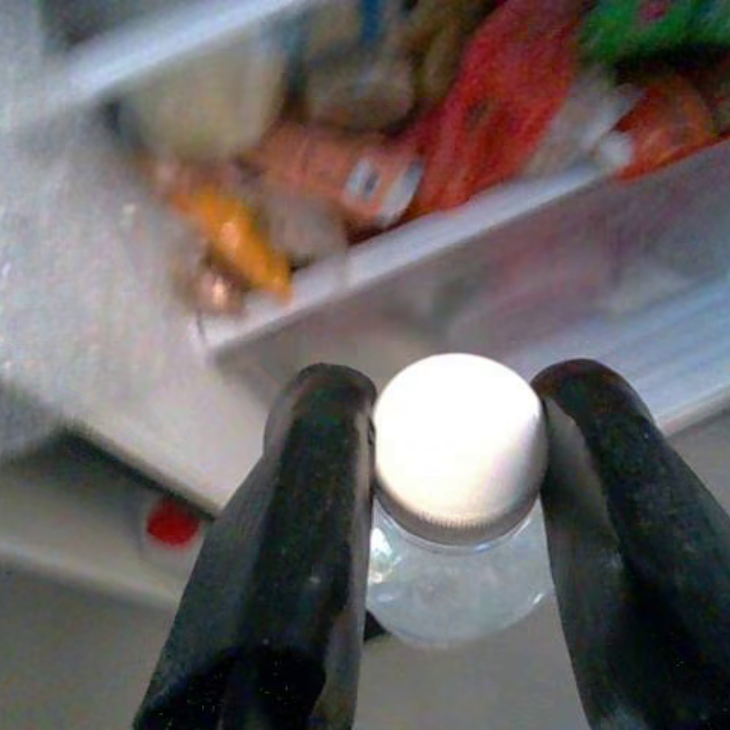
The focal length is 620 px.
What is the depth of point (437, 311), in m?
0.559
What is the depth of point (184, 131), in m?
0.420
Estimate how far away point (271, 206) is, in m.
0.455
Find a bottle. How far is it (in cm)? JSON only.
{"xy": [455, 593], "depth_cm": 11.8}
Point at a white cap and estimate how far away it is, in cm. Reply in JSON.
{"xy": [461, 444], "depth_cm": 8.8}
